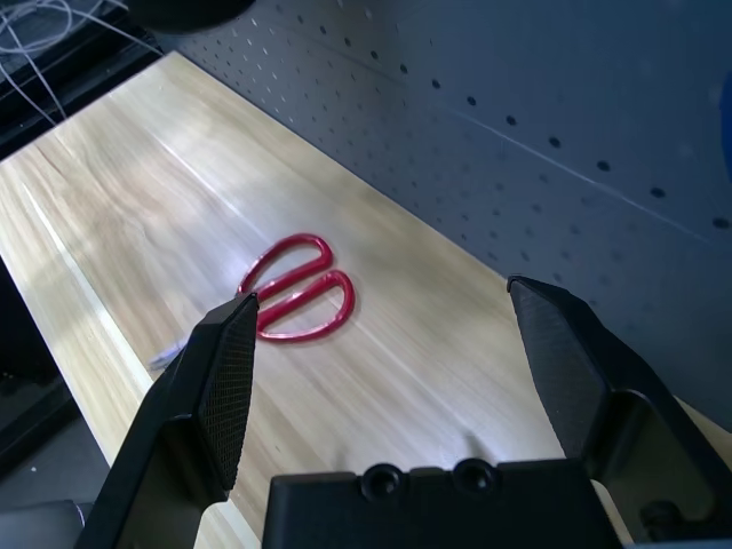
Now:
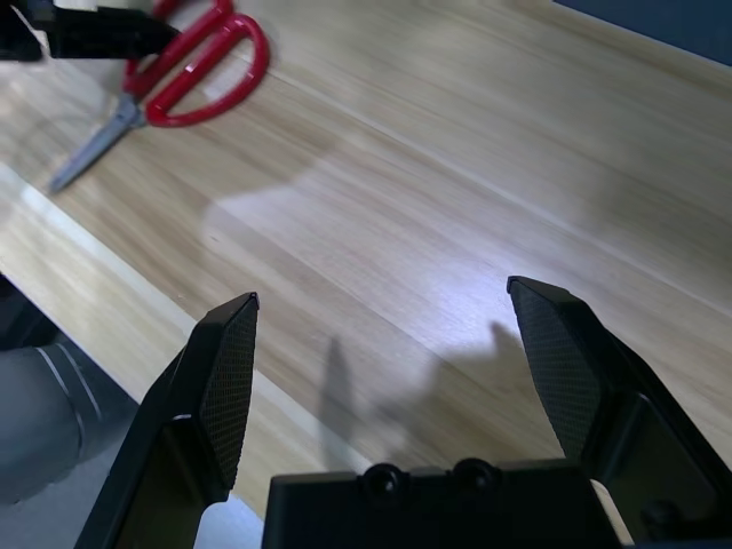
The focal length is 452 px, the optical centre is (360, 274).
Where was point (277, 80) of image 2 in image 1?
[356, 328]
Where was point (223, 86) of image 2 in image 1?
[313, 319]
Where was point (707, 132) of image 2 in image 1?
hidden
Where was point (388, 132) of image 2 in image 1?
[437, 396]
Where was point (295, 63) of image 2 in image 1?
[373, 318]
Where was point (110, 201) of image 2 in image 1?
hidden
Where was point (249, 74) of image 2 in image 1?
[338, 316]
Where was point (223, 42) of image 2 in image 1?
[322, 284]
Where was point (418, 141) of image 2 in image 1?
[460, 410]
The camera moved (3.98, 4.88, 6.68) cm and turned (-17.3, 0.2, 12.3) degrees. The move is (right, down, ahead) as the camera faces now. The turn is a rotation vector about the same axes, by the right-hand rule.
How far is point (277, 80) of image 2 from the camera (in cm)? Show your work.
In image 1: (356, 328)
Lens distortion: small
Without the rotation = (356, 328) rotated by (17.3, -0.2, -12.3) degrees = (351, 191)
Disparity in y = 191 - 80 = 111 px
Pixels from centre = 191 - 274 = -83 px
Depth = (focal length * move down - pixels from centre * move ahead) / disparity = (452 * 4.88 - (-83) * 6.68) / 111 = (2205.76 - (-554.44)) / 111 = 2760.2 / 111 = 24.9 cm
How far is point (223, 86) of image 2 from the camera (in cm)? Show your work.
In image 1: (313, 319)
Lens distortion: small
Without the rotation = (313, 319) rotated by (17.3, -0.2, -12.3) degrees = (307, 192)
Disparity in y = 192 - 86 = 106 px
Pixels from centre = 192 - 274 = -82 px
Depth = (focal length * move down - pixels from centre * move ahead) / disparity = (452 * 4.88 - (-82) * 6.68) / 106 = (2205.76 - (-547.76)) / 106 = 2753.52 / 106 = 26.0 cm
